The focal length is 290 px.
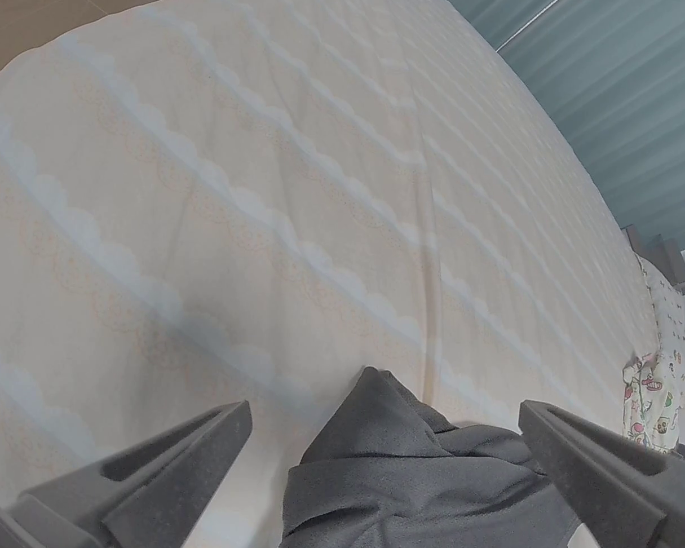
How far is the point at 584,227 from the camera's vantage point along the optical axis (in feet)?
1.866

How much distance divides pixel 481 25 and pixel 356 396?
152.6 centimetres

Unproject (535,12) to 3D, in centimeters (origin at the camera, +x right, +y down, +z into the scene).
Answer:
(77.3, -111.1, 78.1)

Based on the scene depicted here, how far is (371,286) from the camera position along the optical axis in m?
0.197

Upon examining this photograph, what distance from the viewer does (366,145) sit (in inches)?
9.70

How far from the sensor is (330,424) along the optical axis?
149mm

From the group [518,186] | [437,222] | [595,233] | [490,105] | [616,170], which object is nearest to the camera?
[437,222]

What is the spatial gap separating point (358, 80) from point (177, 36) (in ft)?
0.599

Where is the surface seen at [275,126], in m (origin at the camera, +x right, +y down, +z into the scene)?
(-0.052, -0.109, 0.203)

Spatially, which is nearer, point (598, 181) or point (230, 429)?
point (230, 429)

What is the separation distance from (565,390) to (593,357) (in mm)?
155

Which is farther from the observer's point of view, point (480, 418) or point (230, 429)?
point (480, 418)

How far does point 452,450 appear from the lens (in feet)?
0.528

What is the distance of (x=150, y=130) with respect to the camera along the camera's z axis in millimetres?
153

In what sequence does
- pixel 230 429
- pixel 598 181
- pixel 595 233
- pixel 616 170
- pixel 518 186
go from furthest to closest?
pixel 598 181 > pixel 616 170 > pixel 595 233 > pixel 518 186 > pixel 230 429

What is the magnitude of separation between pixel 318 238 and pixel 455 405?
0.158 m

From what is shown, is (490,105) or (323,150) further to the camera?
(490,105)

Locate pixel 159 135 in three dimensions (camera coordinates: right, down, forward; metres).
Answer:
(-0.114, -0.083, 0.155)

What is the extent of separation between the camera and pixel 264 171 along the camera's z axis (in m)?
0.186

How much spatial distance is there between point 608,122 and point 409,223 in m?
1.565

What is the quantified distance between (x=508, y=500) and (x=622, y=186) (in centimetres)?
184.6

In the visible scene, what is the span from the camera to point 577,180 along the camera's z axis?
72.3 centimetres

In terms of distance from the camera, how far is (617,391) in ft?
1.302
